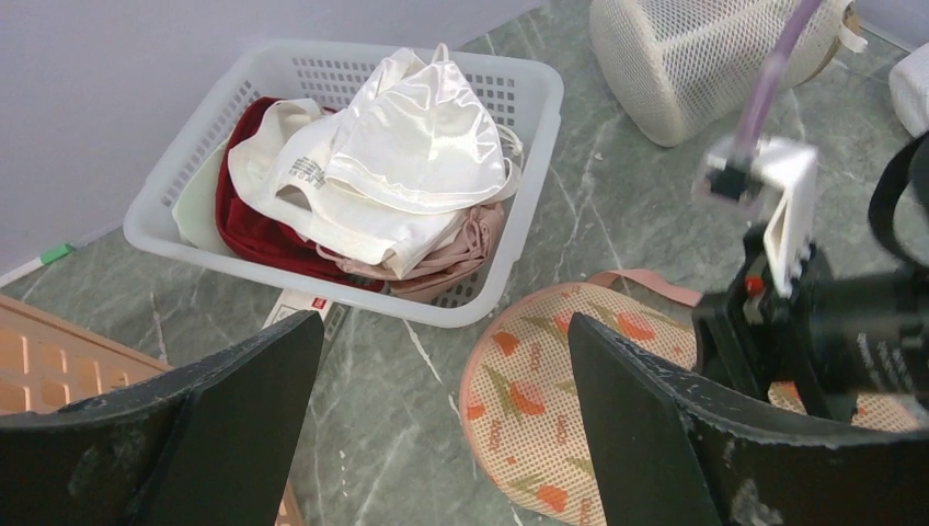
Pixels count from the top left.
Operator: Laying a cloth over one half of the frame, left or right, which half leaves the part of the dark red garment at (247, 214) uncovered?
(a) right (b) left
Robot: (a)
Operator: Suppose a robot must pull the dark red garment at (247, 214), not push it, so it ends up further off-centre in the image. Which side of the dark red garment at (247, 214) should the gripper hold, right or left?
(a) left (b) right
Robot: (a)
